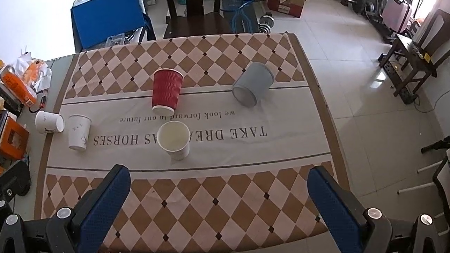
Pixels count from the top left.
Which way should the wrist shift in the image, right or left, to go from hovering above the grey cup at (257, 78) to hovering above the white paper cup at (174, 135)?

left

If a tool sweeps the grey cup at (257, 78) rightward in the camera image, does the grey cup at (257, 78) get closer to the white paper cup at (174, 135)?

no

